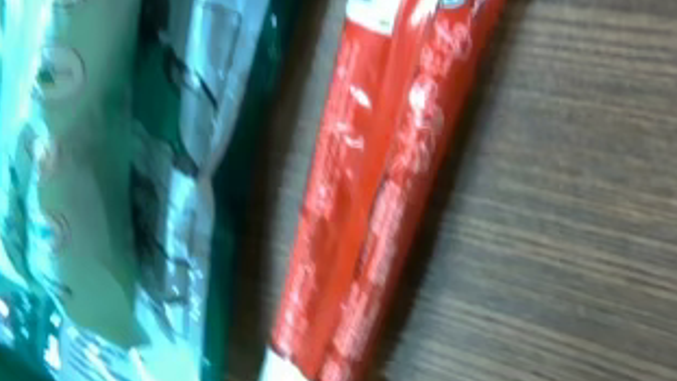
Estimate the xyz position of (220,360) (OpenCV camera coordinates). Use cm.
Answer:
(-3.2, 4.6, 18.9)

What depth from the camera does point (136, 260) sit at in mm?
188

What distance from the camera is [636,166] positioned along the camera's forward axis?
0.129 m

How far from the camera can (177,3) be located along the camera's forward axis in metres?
0.156

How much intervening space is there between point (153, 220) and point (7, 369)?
10.9 cm

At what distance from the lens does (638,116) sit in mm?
126

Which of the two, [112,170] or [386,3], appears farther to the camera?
[112,170]

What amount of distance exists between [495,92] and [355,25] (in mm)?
30

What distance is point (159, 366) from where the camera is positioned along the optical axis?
0.201m

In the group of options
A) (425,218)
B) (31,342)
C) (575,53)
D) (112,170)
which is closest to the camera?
(575,53)

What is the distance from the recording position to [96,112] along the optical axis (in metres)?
0.161

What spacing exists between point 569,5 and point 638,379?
0.075 m

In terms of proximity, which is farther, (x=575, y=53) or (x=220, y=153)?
(x=220, y=153)

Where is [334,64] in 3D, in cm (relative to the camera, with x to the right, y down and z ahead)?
(-0.1, -2.7, 15.7)

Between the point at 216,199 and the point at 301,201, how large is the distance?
0.067 ft

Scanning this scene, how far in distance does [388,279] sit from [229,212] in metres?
0.045

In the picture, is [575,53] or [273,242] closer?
[575,53]

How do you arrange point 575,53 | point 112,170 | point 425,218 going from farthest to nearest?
1. point 112,170
2. point 425,218
3. point 575,53

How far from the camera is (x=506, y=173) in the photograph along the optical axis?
0.467 feet

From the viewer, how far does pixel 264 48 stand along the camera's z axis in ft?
0.500

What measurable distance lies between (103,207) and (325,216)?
0.056 meters

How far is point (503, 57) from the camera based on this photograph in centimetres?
13.6

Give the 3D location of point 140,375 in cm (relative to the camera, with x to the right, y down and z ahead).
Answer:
(-6.0, 5.6, 21.0)
